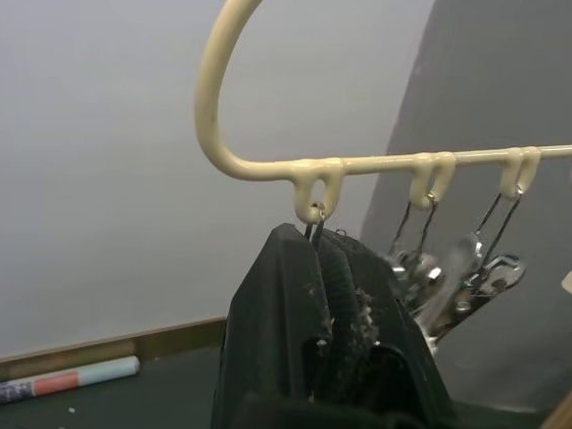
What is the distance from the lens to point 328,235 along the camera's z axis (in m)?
0.096

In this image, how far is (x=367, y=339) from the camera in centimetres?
6.4

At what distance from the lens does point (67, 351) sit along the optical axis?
33.63 inches

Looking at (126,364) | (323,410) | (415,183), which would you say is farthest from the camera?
(126,364)

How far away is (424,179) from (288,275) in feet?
0.264

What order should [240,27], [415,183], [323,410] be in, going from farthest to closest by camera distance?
[415,183], [240,27], [323,410]

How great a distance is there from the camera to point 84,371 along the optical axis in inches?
34.83

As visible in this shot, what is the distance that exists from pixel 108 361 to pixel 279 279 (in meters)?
0.994

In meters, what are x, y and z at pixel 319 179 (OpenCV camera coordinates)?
(0.009, -0.009, 0.106)

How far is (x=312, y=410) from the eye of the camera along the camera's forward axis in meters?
0.045

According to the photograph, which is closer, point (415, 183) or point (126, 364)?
point (415, 183)

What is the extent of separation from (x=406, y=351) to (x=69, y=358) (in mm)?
986

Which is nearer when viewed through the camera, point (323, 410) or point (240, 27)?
point (323, 410)

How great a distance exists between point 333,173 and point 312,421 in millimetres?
72

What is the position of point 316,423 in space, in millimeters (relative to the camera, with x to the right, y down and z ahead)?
(3, 23, 44)

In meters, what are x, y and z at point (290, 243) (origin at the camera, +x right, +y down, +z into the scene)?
(0.001, 0.006, 0.082)

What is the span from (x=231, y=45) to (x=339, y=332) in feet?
0.203

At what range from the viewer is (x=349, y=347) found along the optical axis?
64 millimetres

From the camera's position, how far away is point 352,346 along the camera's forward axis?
0.210ft

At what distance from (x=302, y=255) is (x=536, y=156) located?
126 millimetres

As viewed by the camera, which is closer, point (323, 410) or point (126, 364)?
point (323, 410)

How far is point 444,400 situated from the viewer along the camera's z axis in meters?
0.062

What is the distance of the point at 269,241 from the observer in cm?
8.7
